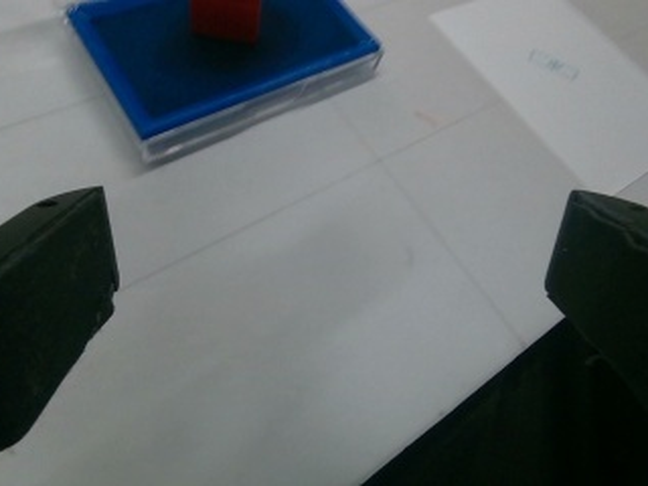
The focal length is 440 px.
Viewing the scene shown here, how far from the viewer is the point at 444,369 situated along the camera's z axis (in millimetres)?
180

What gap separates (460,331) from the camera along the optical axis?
189mm

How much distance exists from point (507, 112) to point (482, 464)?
0.182m

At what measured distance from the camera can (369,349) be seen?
177 mm

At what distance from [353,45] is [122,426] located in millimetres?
202

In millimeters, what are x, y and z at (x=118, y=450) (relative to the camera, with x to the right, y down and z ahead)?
(-69, 70, 143)

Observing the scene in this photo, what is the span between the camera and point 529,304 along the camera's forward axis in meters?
0.202

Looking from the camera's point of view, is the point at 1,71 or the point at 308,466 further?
the point at 1,71

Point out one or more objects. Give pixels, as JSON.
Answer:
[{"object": "red block", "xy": [227, 19]}]

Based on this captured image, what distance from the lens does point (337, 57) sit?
0.220 meters

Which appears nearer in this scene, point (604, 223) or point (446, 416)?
point (604, 223)

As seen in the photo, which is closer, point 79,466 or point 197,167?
point 79,466

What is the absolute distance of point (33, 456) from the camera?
0.450 feet

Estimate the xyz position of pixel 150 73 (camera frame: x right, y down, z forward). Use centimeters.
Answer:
(-7.9, -7.7, 19.5)

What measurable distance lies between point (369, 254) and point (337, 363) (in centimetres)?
5.1

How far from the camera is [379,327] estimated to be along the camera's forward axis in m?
0.182

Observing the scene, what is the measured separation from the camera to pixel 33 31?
0.210 m

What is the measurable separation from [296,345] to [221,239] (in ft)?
0.177
